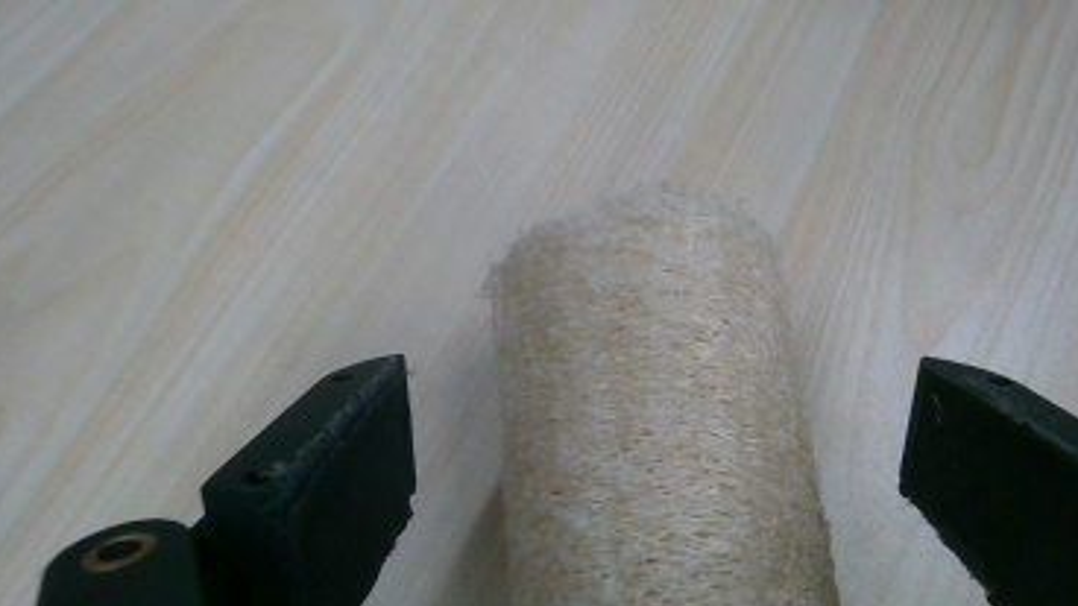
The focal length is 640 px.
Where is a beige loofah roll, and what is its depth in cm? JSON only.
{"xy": [669, 560], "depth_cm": 7.5}
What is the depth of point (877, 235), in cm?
14.7
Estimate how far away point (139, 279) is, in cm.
14.0
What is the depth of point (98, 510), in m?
0.123
